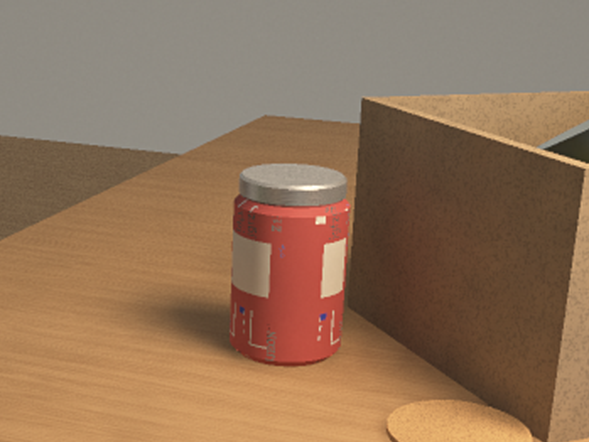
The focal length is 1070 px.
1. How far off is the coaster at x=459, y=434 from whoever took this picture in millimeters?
Roughly 645 millimetres.
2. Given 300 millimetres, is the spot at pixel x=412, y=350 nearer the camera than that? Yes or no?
No
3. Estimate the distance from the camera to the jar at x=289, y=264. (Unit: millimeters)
Looks like 718 millimetres.
